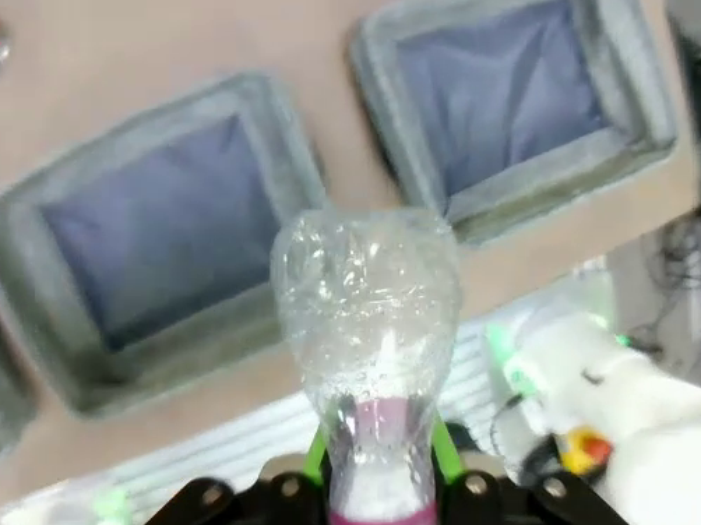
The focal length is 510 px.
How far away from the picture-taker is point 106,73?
1.322ft

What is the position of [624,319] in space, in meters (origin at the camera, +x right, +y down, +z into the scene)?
(1.049, 0.204, 1.735)

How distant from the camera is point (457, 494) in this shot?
100 mm

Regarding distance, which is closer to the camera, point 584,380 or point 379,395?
point 379,395

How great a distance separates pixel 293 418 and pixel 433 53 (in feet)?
1.652

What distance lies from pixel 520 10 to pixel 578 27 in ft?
0.235

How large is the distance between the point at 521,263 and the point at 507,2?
27.8 centimetres

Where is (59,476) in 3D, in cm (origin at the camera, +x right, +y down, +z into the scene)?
(-34.1, 24.4, 48.4)

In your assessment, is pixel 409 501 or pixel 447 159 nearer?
pixel 409 501

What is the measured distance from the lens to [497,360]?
72.7 cm

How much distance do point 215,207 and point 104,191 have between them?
0.107 metres

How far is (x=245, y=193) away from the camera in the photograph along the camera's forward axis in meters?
0.452

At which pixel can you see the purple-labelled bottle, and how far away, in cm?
(369,316), 10.4 cm

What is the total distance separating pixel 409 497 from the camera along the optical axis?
0.105 meters

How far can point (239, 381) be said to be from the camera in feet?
1.647

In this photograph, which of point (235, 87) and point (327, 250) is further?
point (235, 87)

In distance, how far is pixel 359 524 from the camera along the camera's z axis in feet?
0.343

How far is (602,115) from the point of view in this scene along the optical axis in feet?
1.635
